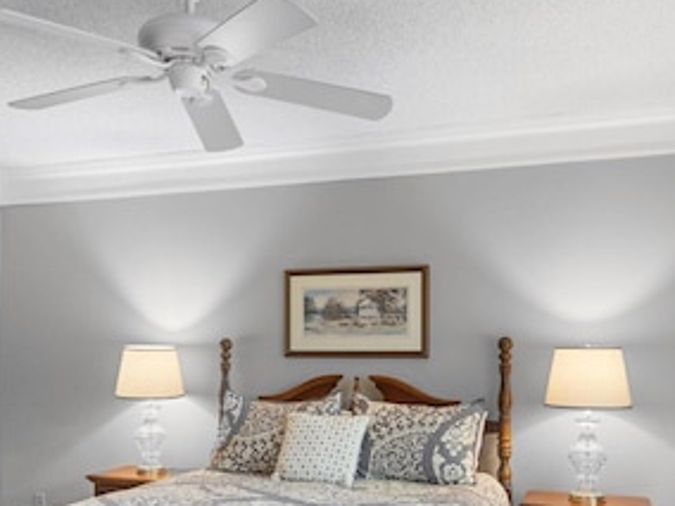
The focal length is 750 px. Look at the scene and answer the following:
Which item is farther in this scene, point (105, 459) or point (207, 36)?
point (105, 459)

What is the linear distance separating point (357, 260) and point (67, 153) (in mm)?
1969

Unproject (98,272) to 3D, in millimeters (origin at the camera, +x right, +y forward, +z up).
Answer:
(-1593, 5032, -142)

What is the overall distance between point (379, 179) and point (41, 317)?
98.9 inches

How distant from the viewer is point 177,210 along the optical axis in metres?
4.88

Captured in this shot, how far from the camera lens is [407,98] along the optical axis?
3.76 metres

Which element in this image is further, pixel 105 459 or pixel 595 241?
pixel 105 459

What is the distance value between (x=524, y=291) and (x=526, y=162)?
694 mm

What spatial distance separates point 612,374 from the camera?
3483 mm

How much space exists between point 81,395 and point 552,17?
3716mm

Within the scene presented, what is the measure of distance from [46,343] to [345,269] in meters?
2.20

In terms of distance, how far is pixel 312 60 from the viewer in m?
3.28

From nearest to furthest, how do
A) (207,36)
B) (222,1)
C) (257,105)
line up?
(207,36) → (222,1) → (257,105)

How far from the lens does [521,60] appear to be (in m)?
3.29

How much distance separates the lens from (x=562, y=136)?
4082 millimetres

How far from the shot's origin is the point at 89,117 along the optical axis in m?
4.09

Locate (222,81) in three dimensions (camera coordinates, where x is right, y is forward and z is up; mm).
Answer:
(-389, 2625, 565)

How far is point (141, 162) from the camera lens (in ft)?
16.2

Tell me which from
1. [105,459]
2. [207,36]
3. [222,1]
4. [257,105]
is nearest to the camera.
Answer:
[207,36]

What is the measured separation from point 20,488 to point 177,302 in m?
1.73

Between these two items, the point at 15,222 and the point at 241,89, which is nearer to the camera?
the point at 241,89

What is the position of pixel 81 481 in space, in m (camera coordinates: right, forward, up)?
(-1.70, 4.84, -1.52)

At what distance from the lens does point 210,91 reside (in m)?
2.61
